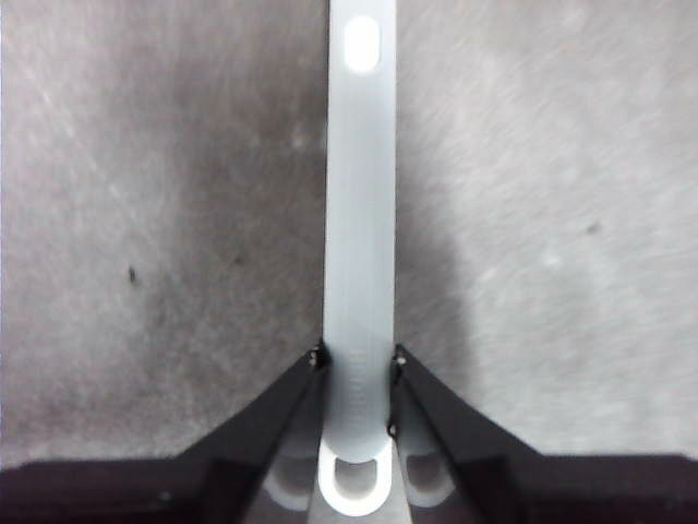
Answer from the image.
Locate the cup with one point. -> not in the image
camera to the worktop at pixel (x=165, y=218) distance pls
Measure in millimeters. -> 141 millimeters
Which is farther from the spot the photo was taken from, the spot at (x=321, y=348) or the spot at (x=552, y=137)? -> the spot at (x=552, y=137)
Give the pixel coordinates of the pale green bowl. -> not in this picture
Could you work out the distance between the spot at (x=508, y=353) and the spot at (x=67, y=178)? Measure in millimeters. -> 138 millimeters
